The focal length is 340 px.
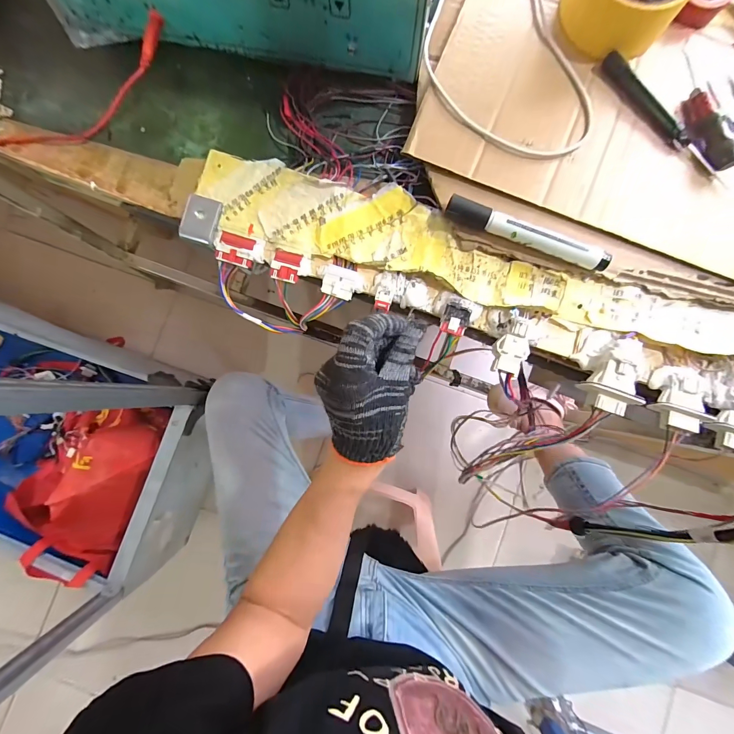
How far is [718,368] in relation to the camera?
274 millimetres

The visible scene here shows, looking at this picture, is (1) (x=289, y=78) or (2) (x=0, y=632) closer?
(1) (x=289, y=78)

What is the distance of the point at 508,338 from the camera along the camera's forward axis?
271 millimetres

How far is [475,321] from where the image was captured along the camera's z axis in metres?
0.29

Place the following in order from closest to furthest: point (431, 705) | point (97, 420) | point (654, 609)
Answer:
1. point (431, 705)
2. point (654, 609)
3. point (97, 420)

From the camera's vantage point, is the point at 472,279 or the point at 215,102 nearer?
the point at 472,279

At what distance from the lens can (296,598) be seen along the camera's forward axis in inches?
12.50

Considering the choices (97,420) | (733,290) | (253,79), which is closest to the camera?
(733,290)

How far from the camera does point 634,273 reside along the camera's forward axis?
27.8cm

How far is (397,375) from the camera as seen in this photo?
0.909 ft

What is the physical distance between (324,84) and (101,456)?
883mm

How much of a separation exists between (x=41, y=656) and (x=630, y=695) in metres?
1.55

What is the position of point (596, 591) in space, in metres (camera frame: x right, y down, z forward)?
(0.302, 0.295, 0.451)

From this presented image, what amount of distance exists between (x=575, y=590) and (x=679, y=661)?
0.366 feet

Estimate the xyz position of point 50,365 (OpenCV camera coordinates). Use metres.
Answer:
(-0.897, -0.005, 0.972)

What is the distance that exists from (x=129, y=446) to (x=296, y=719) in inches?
32.69

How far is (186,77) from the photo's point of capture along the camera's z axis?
32.2 centimetres

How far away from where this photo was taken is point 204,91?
0.32 meters

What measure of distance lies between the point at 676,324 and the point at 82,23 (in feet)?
1.82

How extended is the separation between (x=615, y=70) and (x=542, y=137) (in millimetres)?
79

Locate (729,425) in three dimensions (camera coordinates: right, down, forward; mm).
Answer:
(278, 45, 263)

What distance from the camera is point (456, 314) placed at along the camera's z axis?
11.10 inches

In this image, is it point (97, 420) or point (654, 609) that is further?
point (97, 420)
